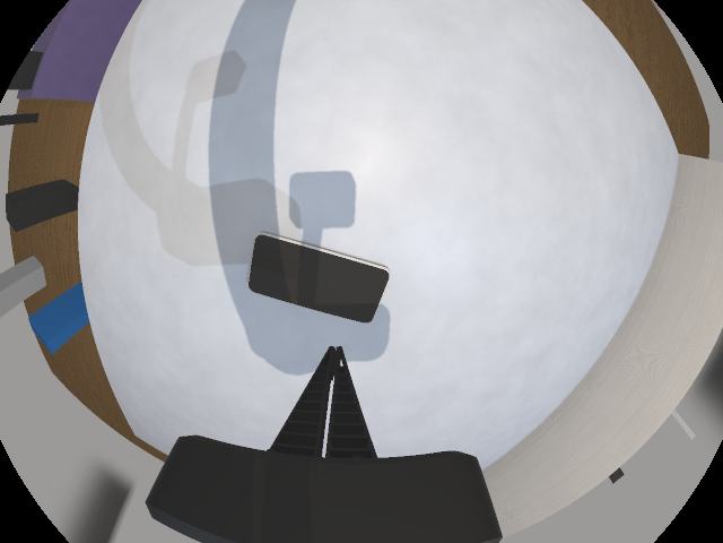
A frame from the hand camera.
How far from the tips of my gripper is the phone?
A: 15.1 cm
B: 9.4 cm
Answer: B
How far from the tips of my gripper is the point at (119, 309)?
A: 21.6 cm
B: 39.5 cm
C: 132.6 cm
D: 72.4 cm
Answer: B
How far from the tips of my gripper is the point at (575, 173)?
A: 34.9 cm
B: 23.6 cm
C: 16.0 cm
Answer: A
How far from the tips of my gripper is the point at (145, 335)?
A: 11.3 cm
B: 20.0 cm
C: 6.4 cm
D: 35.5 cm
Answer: D
